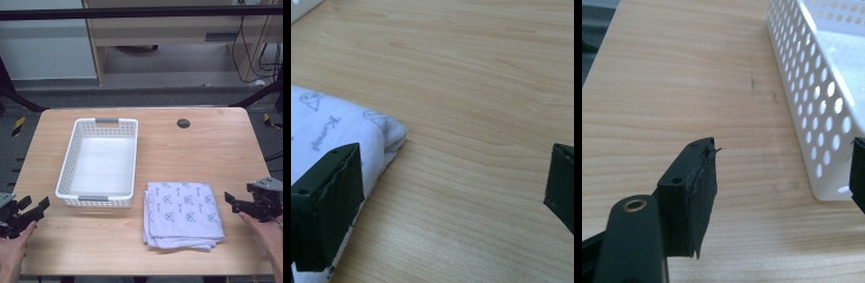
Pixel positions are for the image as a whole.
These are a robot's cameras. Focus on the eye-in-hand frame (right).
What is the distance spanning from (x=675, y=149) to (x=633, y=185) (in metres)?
0.04

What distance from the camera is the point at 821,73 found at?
0.17m

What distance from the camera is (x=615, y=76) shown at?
245 mm

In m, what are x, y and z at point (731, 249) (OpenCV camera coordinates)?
(0.005, 0.065, 0.155)

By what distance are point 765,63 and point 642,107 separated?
0.14m

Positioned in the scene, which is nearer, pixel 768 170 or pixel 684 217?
pixel 684 217

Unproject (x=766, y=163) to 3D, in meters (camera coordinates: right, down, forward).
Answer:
(0.034, 0.017, 0.198)

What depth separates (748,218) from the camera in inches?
6.61

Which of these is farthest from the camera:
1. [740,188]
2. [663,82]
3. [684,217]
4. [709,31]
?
[709,31]

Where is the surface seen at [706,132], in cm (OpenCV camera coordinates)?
(-1.3, -0.7, 21.2)

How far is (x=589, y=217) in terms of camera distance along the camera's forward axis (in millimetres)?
162

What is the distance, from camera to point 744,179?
0.611 feet

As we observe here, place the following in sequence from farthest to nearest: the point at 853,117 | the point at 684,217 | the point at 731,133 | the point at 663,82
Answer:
the point at 663,82, the point at 731,133, the point at 853,117, the point at 684,217

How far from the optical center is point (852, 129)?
0.12m

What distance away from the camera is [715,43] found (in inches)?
11.85

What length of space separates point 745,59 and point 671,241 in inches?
9.71

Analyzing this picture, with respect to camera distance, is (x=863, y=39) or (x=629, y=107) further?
(x=863, y=39)

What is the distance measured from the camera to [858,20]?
13.44 inches

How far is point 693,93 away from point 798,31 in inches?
4.28

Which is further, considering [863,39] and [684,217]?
[863,39]

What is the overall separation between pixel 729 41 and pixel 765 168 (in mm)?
180

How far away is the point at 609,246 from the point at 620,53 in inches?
9.87

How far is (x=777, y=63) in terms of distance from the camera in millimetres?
286
